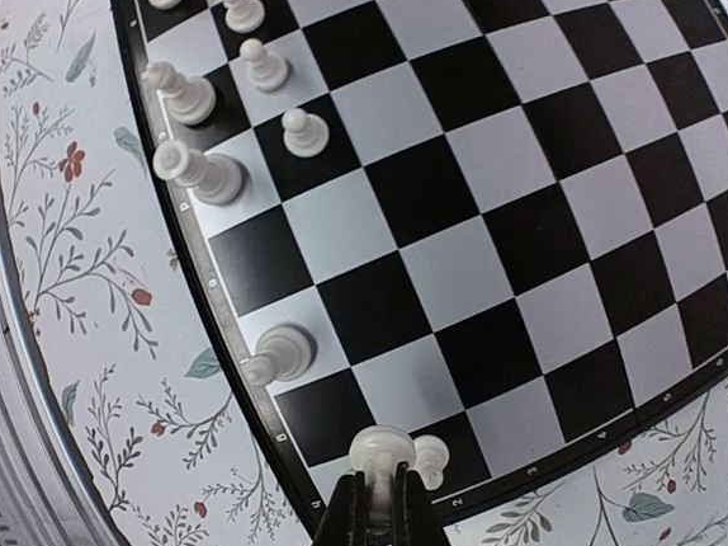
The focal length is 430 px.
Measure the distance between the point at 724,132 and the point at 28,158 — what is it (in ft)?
1.119

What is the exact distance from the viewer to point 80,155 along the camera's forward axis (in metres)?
0.175

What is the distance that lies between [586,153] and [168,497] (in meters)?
0.237

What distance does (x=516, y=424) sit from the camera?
0.147 metres

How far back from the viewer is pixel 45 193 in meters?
0.178

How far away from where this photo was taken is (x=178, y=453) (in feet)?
0.574

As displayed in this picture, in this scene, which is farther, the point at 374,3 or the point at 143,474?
the point at 143,474

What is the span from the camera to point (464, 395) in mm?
148

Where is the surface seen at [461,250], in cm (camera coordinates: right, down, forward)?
(3.4, -0.8, 14.7)

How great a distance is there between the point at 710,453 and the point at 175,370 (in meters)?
0.262

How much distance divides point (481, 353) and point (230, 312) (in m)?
0.092

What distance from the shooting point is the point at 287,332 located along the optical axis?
0.148 m

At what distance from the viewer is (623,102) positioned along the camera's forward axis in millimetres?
141

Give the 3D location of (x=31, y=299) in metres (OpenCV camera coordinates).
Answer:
(-0.174, 0.014, 0.180)

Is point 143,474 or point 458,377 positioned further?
point 143,474

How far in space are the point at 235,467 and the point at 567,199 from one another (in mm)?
175

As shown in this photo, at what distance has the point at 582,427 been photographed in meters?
0.146

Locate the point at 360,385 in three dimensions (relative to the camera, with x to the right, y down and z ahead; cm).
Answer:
(-0.1, 4.0, 15.1)

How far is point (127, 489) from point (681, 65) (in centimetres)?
32.8

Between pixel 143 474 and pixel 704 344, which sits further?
pixel 143 474

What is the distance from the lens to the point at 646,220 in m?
0.141
